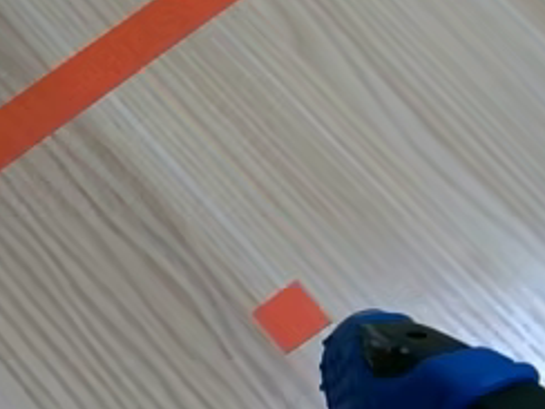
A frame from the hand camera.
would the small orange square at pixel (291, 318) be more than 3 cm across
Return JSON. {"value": false}
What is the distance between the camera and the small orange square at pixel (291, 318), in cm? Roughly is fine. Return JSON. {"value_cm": 30}
